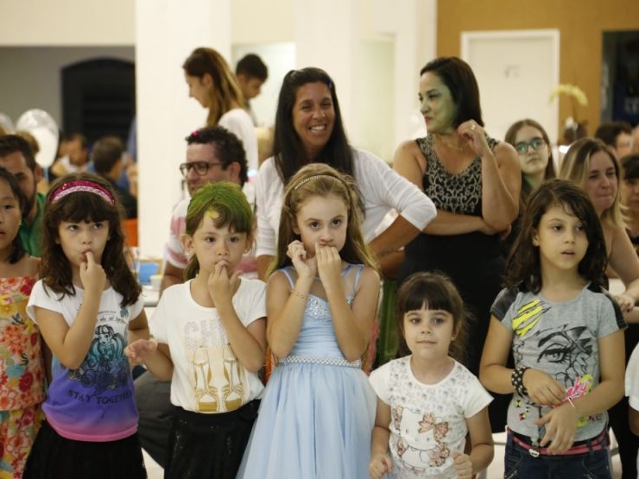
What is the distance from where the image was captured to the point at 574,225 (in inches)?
112

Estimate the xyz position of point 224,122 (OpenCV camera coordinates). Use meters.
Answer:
(-0.49, -0.61, 5.25)

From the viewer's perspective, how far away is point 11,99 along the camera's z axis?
16041mm

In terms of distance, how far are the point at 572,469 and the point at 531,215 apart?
0.72 metres

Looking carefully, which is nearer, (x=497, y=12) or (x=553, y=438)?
(x=553, y=438)

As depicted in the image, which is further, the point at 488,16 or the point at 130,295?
the point at 488,16

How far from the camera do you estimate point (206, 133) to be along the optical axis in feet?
12.5

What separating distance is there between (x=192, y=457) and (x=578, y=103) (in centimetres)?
1094

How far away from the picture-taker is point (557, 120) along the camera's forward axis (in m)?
13.0

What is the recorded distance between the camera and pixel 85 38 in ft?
42.3

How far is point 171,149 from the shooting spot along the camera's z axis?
8522mm

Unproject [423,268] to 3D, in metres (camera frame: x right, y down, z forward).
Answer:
(0.38, 0.11, 3.74)

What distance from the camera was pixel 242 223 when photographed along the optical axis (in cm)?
292

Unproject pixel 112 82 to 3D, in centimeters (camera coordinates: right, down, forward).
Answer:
(-333, -253, 1636)

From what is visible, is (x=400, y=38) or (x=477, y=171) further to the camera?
(x=400, y=38)

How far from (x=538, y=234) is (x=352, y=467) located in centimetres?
85

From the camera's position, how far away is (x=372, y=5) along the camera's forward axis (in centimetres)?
1147

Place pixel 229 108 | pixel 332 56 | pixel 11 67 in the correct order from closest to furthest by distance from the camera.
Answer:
pixel 229 108 → pixel 332 56 → pixel 11 67

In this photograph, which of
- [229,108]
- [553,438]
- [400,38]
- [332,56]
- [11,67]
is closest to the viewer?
[553,438]

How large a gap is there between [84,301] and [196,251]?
1.16 feet

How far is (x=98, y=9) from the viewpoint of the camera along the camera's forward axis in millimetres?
12817

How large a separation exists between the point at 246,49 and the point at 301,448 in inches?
424

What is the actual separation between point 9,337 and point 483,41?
36.2 ft
